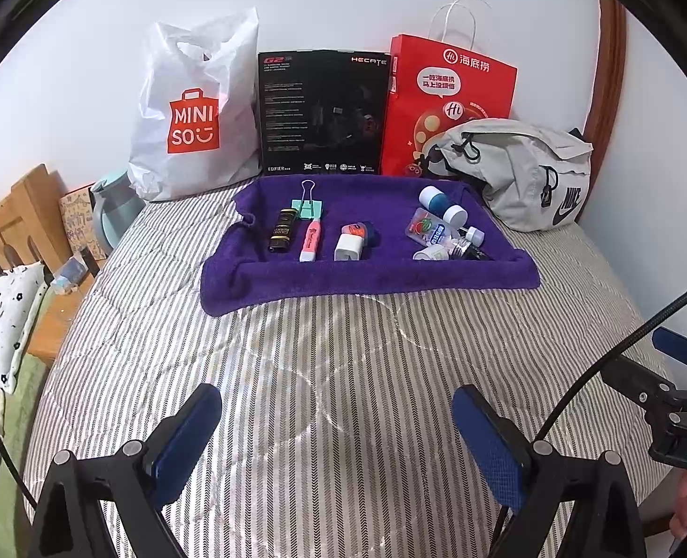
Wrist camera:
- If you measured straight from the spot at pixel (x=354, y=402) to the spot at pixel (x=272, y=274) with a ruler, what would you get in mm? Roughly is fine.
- roughly 140 millimetres
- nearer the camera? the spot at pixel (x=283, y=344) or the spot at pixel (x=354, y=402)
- the spot at pixel (x=354, y=402)
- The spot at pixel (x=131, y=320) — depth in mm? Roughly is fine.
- roughly 254 millimetres
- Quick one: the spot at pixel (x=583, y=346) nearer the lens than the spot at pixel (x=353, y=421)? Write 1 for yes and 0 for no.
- 0
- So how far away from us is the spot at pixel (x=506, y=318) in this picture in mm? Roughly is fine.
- roughly 284 millimetres
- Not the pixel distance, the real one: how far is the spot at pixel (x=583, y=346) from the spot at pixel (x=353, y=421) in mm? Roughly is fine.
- roughly 296 millimetres
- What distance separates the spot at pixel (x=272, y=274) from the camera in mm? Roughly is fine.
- roughly 270 millimetres
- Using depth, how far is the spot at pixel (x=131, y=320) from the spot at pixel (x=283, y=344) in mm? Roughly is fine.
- roughly 181 millimetres
